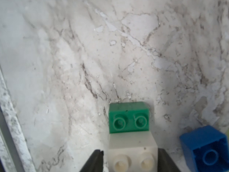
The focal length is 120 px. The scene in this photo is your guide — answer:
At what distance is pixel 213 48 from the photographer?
0.105 meters

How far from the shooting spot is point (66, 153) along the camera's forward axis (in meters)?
0.121

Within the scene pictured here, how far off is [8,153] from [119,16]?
174 millimetres

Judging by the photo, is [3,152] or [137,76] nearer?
[137,76]

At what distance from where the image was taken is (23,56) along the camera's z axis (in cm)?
11.0

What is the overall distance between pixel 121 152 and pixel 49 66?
87 mm

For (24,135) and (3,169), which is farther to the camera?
(3,169)

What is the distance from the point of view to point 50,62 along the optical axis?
11.0cm

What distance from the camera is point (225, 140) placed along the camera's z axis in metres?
0.092

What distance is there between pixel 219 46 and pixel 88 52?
118mm

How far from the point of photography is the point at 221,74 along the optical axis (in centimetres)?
10.8

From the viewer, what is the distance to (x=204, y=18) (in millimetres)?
101

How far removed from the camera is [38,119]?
0.117 metres

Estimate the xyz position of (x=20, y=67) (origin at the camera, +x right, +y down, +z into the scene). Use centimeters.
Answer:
(-7.7, -1.4, 11.1)

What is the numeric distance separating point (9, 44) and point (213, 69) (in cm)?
17.8

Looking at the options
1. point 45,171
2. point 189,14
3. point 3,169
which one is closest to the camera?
point 189,14

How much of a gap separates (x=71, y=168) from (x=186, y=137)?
11.4 cm

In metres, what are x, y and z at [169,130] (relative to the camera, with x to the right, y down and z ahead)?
(0.055, 0.041, 0.116)

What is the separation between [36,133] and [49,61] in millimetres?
62

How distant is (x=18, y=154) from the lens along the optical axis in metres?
0.146

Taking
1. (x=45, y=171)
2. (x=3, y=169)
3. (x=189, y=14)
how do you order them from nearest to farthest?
1. (x=189, y=14)
2. (x=45, y=171)
3. (x=3, y=169)

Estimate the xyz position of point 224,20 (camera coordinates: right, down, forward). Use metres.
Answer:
(0.098, -0.055, 0.101)

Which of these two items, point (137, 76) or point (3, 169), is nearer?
point (137, 76)
